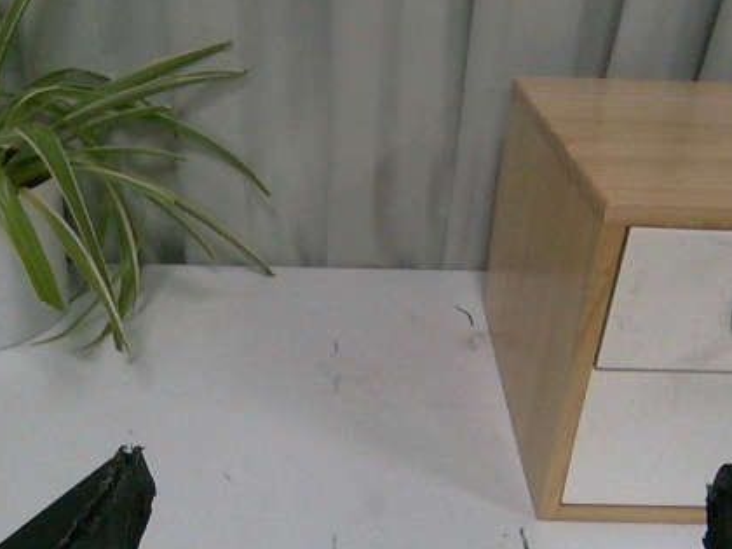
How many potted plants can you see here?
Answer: There is one potted plant.
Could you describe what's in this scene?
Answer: A leafy green plant in a pale pot stands on the left of a white surface, and a light wooden cabinet with white fronts stands on the right. A grey-white curtain hangs behind them, and dark gripper tips poke in at the lower edges. The surface between the plant and the cabinet is mostly bare, with a few dark marks.
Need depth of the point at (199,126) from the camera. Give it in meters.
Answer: That's 0.629 m.
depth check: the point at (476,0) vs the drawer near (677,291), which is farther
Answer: That would be the point at (476,0).
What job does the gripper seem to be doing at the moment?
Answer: No clear task is visible; the open gripper is just facing a mostly bare surface near a closed wooden cabinet.
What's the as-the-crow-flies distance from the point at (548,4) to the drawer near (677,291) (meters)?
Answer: The distance is about 0.309 m.
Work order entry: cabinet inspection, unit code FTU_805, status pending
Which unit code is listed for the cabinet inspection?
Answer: FTU_805
